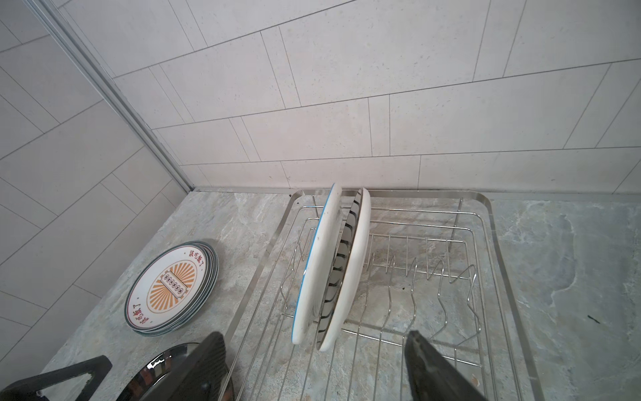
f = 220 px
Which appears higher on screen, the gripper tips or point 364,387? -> the gripper tips
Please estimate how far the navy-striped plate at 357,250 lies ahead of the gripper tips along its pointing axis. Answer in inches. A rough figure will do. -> 5 in
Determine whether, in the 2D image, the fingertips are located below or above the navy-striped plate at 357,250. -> below
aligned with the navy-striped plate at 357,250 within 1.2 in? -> no
